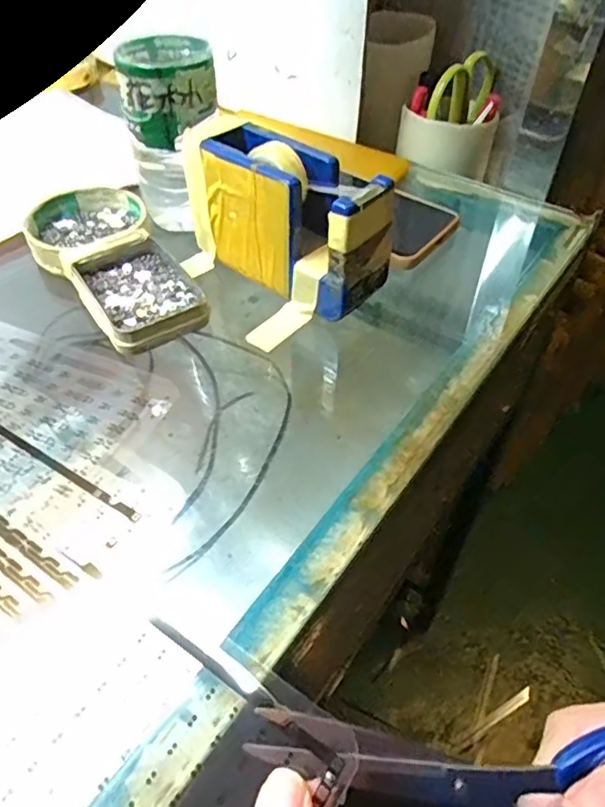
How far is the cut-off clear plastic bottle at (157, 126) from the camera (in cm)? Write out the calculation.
Edges: (158, 34), (192, 232)
Actual size ≈ 13.7 cm
Apparent size = √((192 - 158)² + (232 - 34)²) = 201 px
Focal length ≈ 590 px
Distance from the camera = focal length × actual size / apparent size = 590 × 13.7 / 201 = 40.2 cm
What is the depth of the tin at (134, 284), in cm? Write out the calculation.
Edges: (105, 240), (168, 342)
Actual size ≈ 7.4 cm
Apparent size = √((168 - 105)² + (342 - 240)²) = 120 px
Distance from the camera = focal length × actual size / apparent size = 590 × 7.4 / 120 = 36.4 cm
